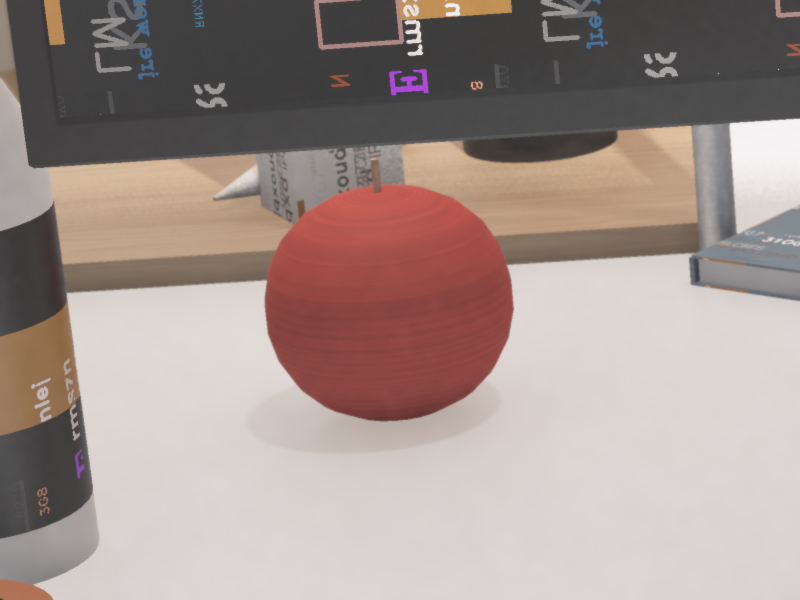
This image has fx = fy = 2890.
Operator: Looking at this photo, is the point at (278, 353) or the point at (514, 245) farther from where the picture was taken? Tell me briefly.
Robot: The point at (514, 245) is the more distant one.
Operator: Distance, the point at (278, 353) to the point at (514, 245), in cm? Tell me briefly.
Robot: The distance is about 17.4 centimetres.
Operator: Need the camera-distance difference: the point at (75, 262) minus the point at (189, 107). I need it in cm. Tell me briefly.
Robot: Depth difference is 37.5 centimetres.
Operator: Which of the point at (591, 315) and the point at (515, 464) is at the greater distance from the camera? Tell me briefly.
Robot: The farther one is the point at (591, 315).
Operator: I want to know how far the point at (591, 315) is from the point at (515, 464). I need it in cm. Tell me briefly.
Robot: About 13.6 centimetres apart.
Operator: What is the depth value of the point at (107, 256), in cm? Tell me briefly.
Robot: Looks like 103.8 centimetres.
